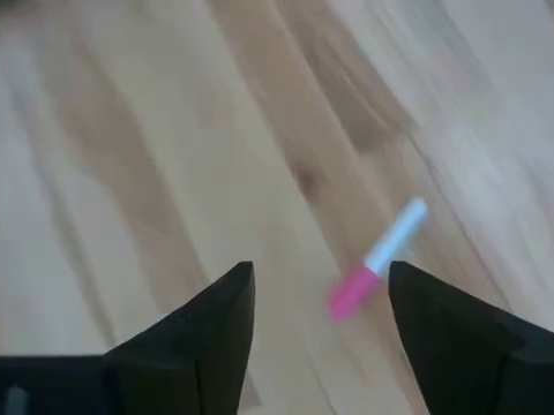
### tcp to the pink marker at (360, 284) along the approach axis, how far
Around 105 millimetres to go.

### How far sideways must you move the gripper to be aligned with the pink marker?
Something like 35 millimetres to the right.

